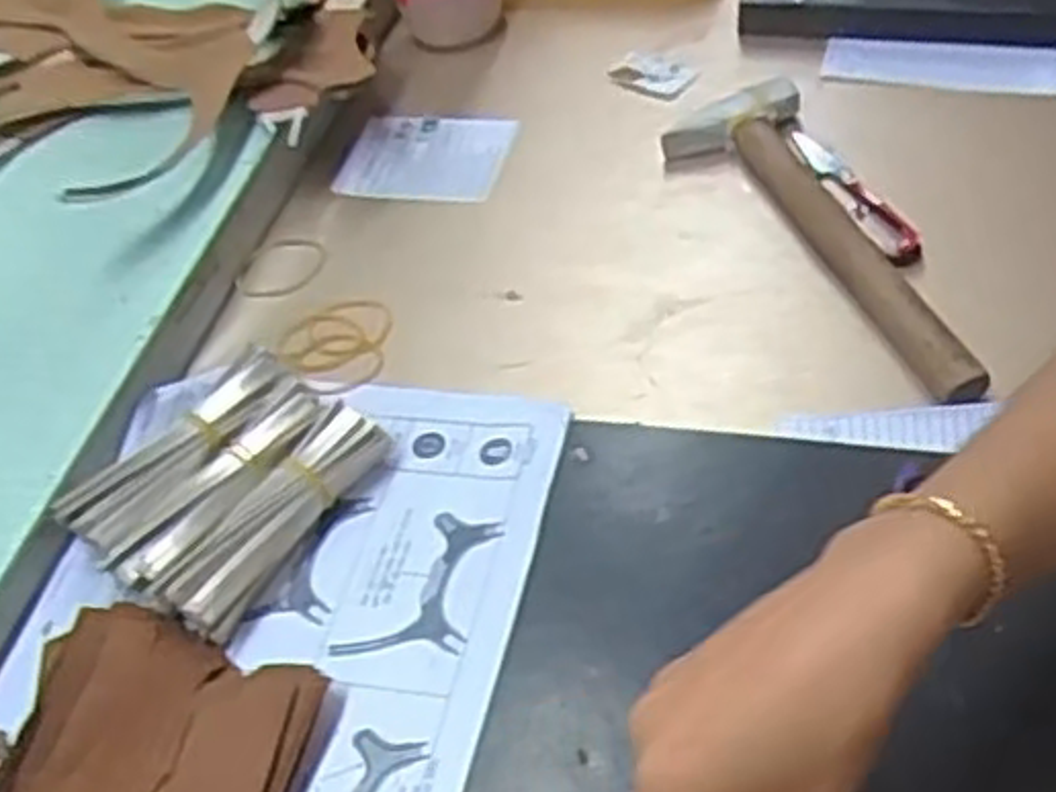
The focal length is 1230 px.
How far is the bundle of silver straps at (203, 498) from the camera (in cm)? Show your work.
Edges: (308, 383), (120, 596)
Real span across the view ≈ 13.2 cm
Apparent span = √((308 - 120)² + (596 - 383)²) = 284 px
Depth = focal length × real span / apparent span = 1230 × 13.2 / 284 = 57.2 cm
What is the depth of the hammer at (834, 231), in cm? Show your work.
Edges: (674, 125), (986, 397)
Real span across the view ≈ 21.3 cm
Apparent span = √((986 - 674)² + (397 - 125)²) = 414 px
Depth = focal length × real span / apparent span = 1230 × 21.3 / 414 = 63.3 cm
